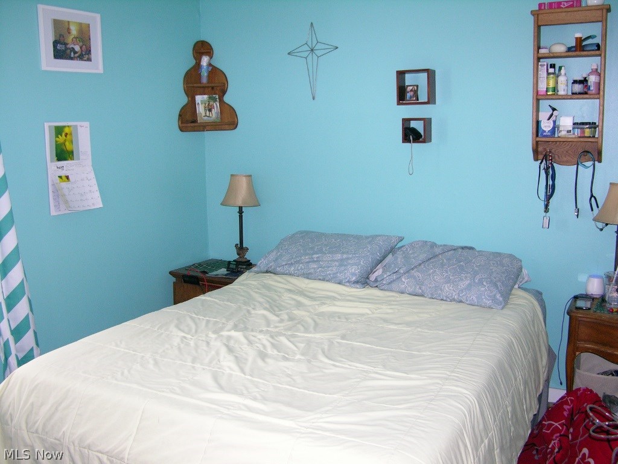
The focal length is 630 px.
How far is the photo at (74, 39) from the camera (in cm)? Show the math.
Opposite edges: (70, 9), (70, 71)
Real size ≈ 32.6 cm
Size in pixels = 71 - 9 = 62 px
Depth = focal length · real size / size in pixels = 630 · 32.6 / 62 = 331.3 cm
